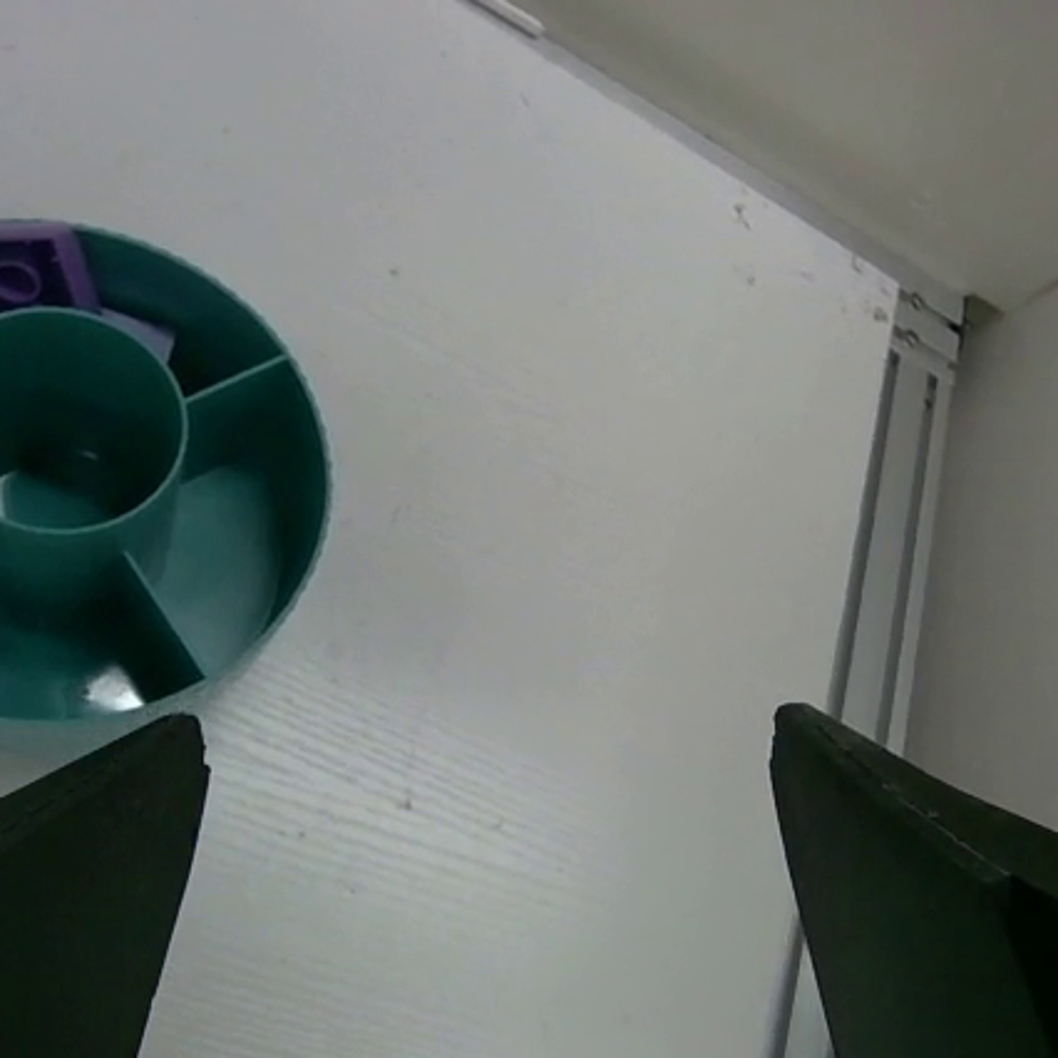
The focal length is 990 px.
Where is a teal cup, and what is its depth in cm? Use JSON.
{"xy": [55, 415], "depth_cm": 29.6}
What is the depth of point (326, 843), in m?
0.36
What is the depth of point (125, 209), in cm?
39.7
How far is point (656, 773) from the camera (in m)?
0.42
